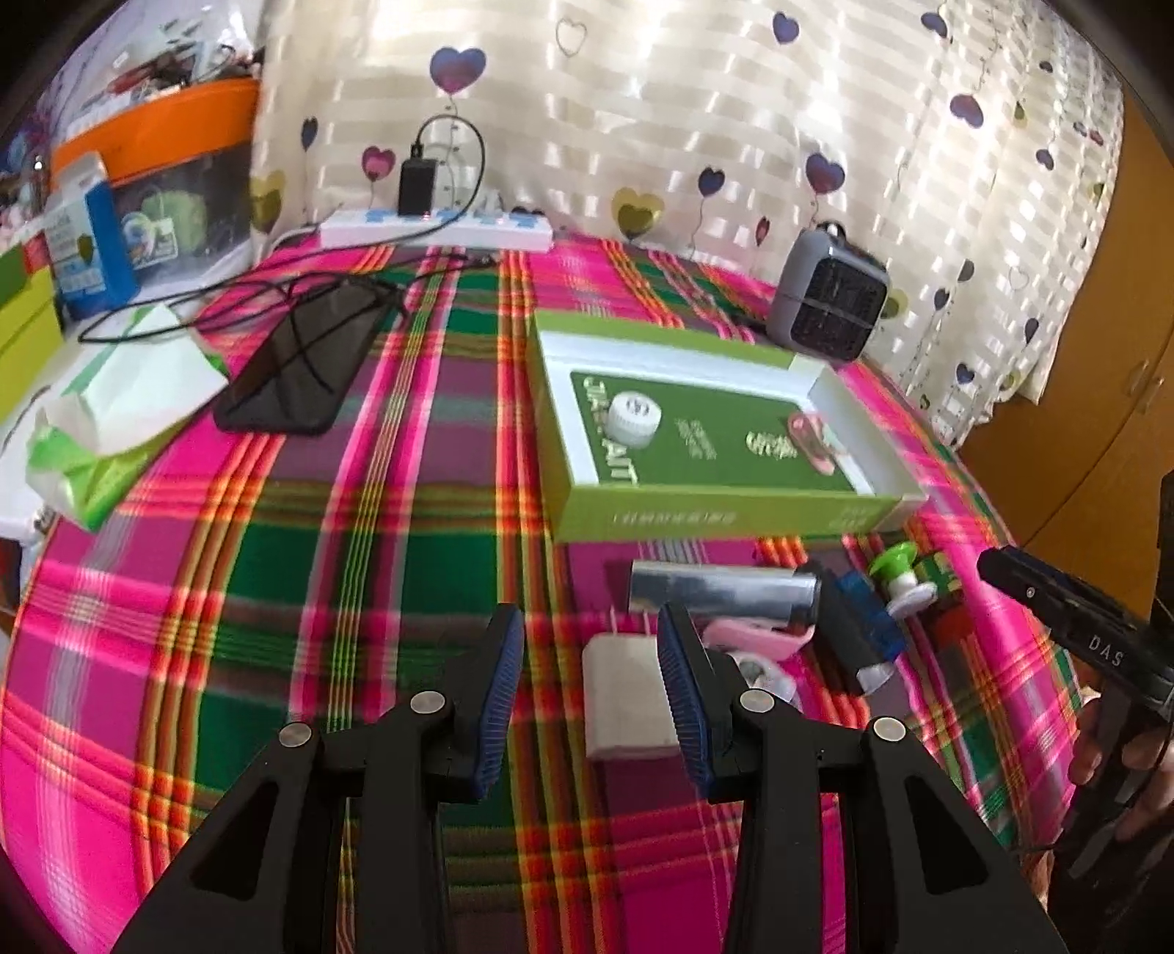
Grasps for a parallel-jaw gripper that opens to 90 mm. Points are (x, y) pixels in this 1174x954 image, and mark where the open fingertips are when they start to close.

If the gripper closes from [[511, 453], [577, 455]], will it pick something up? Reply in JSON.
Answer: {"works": true}

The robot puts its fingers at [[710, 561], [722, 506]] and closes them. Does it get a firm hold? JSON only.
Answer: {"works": true}

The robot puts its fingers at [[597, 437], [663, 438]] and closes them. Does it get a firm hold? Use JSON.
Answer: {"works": true}

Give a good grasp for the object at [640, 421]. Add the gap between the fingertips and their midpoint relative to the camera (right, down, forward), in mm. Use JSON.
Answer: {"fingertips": [[586, 416], [668, 448]], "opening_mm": 48, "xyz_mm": [23, -36, 242]}

